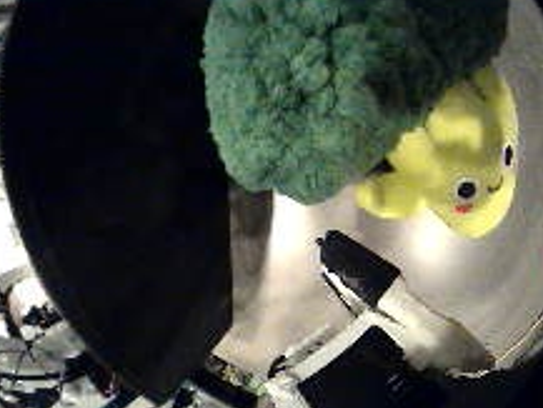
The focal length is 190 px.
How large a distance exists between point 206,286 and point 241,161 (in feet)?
0.448

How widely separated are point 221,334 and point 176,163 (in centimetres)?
20.6

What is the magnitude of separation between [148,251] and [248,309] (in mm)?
158

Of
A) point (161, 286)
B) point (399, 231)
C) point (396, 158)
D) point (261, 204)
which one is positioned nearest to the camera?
point (396, 158)

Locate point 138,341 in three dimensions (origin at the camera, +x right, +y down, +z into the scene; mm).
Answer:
(-73, 84, 79)

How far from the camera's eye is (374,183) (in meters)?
0.079

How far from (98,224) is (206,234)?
0.083 meters

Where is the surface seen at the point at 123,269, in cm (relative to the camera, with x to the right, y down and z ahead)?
(-6.7, 3.3, 7.0)

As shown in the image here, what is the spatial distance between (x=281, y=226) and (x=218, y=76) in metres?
0.126

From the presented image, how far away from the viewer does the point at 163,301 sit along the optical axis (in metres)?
0.099

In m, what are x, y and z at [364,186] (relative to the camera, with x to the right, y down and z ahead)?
(0.041, -0.007, 0.081)

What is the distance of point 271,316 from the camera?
194mm

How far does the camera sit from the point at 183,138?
9.6cm

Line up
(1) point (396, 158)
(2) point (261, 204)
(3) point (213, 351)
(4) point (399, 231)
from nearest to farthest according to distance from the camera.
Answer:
(1) point (396, 158), (4) point (399, 231), (2) point (261, 204), (3) point (213, 351)

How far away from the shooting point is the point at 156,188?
0.084 metres

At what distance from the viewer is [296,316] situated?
0.180 meters

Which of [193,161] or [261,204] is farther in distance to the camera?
[261,204]

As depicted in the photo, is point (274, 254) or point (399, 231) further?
point (274, 254)

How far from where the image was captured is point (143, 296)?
0.083 m

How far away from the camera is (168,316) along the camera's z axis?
104mm

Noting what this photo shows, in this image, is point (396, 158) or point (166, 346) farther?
point (166, 346)

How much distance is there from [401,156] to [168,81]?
0.115m

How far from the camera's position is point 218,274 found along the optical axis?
0.538ft
